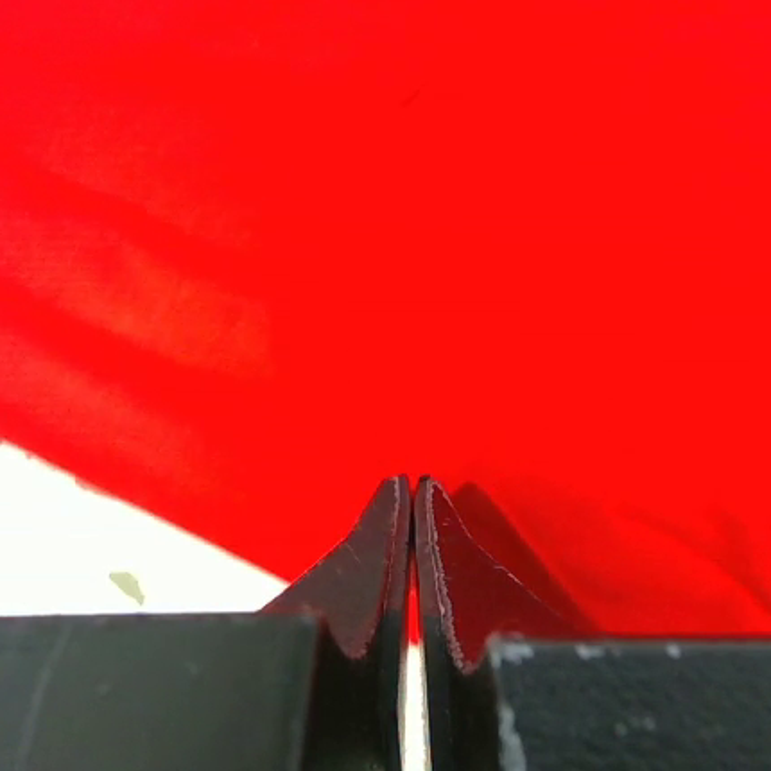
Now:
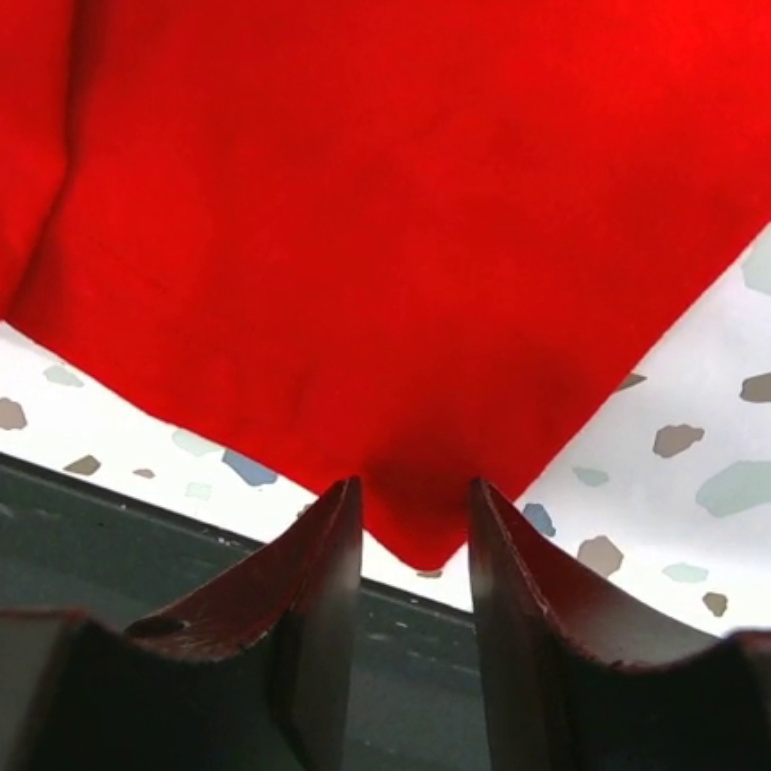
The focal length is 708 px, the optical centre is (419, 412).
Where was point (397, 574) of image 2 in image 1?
out of view
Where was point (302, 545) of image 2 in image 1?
on the gripper
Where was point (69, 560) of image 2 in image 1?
out of view
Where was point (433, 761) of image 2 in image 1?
out of view
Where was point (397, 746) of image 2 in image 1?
out of view
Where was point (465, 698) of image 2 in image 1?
out of view
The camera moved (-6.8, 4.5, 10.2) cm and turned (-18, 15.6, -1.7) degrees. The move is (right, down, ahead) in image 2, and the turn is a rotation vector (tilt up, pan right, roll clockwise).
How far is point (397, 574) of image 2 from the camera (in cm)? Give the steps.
Match in image 1: out of view, so can't triangulate
Estimated depth: about 18.6 cm
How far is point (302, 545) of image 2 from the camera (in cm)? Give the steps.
Match in image 1: it moves with the camera, so can't triangulate
Estimated depth: about 10.4 cm
